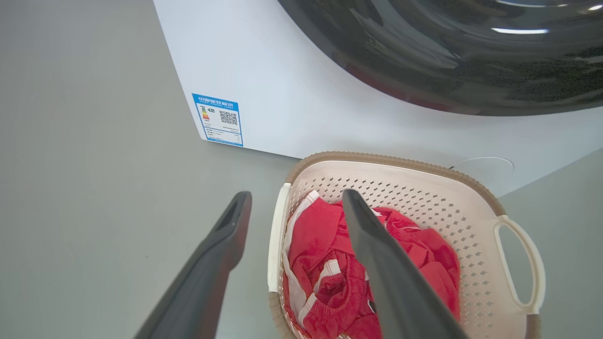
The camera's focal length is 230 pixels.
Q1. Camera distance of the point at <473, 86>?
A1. 23.2 cm

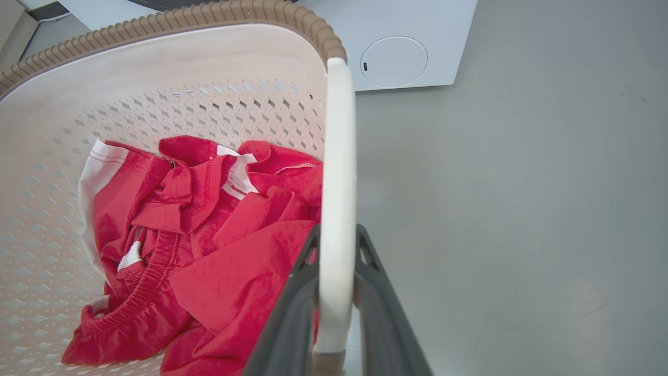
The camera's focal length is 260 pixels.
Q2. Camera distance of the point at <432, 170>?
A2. 21.6 cm

